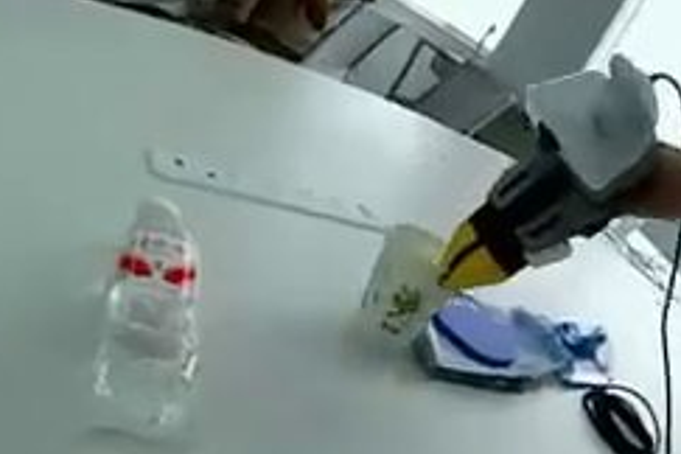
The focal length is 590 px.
> Which direction would be a mistaken instruction for sliding from the paper cup over to the white power strip in this image, right or left?
right
> If you subtract the horizontal image position of the paper cup from that of the white power strip, measured from the left edge, is the result positive?
no
> If you cropped rows off the top of the photo one at a time, which of the white power strip or the paper cup would disappear first?
the white power strip
